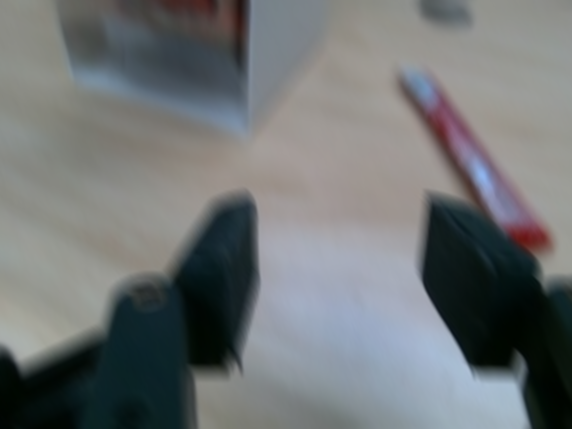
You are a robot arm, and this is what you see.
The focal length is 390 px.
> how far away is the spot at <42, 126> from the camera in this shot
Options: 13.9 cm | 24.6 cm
24.6 cm
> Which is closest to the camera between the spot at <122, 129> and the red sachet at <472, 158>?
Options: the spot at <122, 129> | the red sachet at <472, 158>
the red sachet at <472, 158>
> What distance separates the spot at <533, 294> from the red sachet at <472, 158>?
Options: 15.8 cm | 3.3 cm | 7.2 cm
15.8 cm
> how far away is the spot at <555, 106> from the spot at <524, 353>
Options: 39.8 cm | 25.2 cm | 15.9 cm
25.2 cm
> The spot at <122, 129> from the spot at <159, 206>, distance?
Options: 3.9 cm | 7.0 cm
7.0 cm
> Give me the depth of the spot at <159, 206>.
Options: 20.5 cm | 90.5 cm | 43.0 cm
20.5 cm
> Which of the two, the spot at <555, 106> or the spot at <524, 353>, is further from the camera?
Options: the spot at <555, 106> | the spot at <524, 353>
the spot at <555, 106>
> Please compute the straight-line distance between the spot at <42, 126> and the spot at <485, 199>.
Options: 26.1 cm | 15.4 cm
26.1 cm
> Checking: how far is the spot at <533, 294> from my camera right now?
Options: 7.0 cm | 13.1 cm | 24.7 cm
7.0 cm
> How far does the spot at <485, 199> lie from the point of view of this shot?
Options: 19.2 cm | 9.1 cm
19.2 cm
